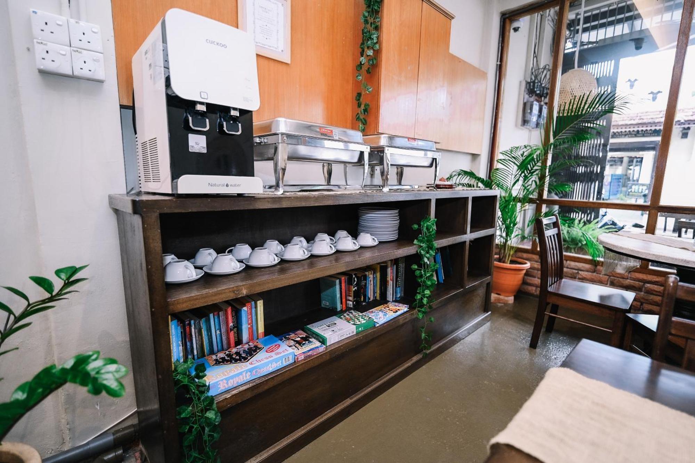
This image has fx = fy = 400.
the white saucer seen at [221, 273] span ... 0.14 m
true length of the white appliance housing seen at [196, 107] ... 0.50 m
